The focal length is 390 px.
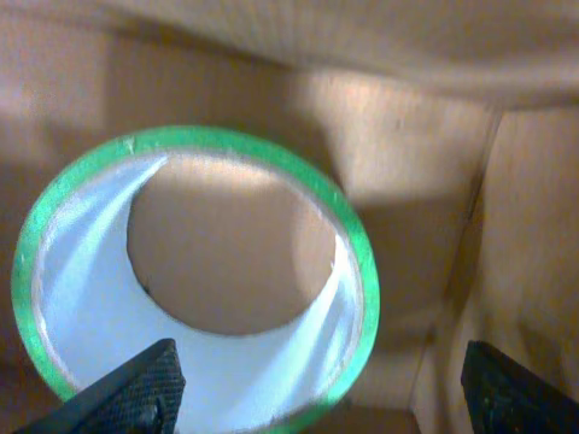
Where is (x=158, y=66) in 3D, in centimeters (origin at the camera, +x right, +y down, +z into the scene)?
(-4.3, -5.0, 13.3)

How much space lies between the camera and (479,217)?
0.445 feet

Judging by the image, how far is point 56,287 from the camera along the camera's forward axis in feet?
0.35

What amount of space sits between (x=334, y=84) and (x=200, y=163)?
0.05m

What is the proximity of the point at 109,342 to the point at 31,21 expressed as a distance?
0.10m

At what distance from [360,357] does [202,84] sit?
10.0 cm

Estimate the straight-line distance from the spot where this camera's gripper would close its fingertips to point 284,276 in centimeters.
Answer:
6.0

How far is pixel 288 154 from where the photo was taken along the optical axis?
0.09m

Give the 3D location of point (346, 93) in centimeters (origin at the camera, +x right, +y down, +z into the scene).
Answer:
(2.0, -4.3, 13.4)

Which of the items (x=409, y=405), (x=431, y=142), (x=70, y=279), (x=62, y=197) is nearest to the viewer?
(x=62, y=197)

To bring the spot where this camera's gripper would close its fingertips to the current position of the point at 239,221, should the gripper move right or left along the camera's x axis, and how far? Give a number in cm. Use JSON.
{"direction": "left", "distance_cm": 2.6}

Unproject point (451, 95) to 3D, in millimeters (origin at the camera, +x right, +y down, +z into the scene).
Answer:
(56, -42, 130)

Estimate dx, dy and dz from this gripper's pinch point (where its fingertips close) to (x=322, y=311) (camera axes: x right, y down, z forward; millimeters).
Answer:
(4, 0, 50)

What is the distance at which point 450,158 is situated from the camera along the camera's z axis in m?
0.14

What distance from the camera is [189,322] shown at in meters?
0.16

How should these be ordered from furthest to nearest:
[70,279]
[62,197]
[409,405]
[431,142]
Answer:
[409,405], [431,142], [70,279], [62,197]

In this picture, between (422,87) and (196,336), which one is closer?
(422,87)

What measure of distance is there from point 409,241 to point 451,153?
0.04 meters

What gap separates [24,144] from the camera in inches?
5.55

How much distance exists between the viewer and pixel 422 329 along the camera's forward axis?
6.17 inches

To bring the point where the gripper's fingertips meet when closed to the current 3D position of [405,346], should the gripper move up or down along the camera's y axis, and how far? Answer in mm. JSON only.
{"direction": "down", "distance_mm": 19}

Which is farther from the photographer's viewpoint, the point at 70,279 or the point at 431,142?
the point at 431,142

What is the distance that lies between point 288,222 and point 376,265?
3.8 centimetres

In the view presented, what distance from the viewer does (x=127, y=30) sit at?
13.0cm

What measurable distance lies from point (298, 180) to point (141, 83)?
0.256 feet

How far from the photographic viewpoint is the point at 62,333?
0.11 meters
